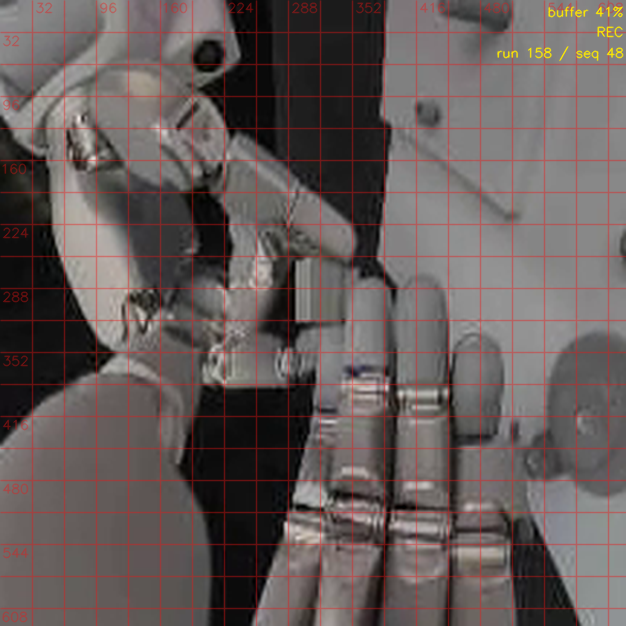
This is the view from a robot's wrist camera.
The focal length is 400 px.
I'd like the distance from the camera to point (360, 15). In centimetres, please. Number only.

34.1

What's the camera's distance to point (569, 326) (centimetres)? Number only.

18.6

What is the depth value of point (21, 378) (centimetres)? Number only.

92.4

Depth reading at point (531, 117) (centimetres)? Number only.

18.1

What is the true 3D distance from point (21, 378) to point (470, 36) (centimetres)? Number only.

119.3

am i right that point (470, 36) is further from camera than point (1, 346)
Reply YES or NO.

NO.

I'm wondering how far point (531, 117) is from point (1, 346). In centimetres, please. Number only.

140.7

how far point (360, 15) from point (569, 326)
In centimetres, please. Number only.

28.0

